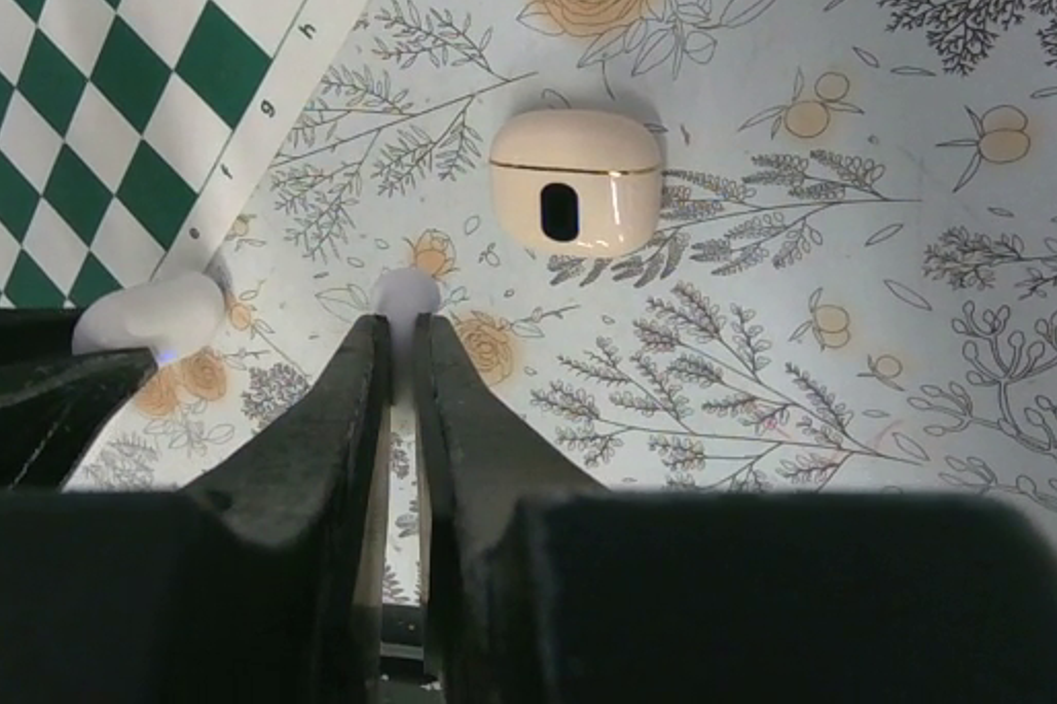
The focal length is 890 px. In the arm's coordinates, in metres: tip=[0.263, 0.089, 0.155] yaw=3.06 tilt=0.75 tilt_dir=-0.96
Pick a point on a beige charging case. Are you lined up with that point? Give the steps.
Beige charging case: at (576, 163)
Spot straight below the gripper: (640, 163)
Offset right in the picture ≈ -0.018 m
Offset up in the picture ≈ -0.001 m
Picture right, in the arm's axes = (cos(yaw), sin(yaw)) = (cos(3.06), sin(3.06)) = (-0.997, 0.082)
Picture up, in the arm's axes = (-sin(yaw), cos(yaw)) = (-0.082, -0.997)
Move = offset right × picture right + offset up × picture up = -0.018 × (-0.997, 0.082) + (-0.001) × (-0.082, -0.997) = (0.018, 0.000) m
Target = tip + move = (0.263, 0.089) + (0.018, 0.000) = (0.281, 0.089) m
Length of the move = √(0.018² + 0.000²) = 0.018 m
Lined up (within 0.02 m)? 0.018 < 0.02, so yes
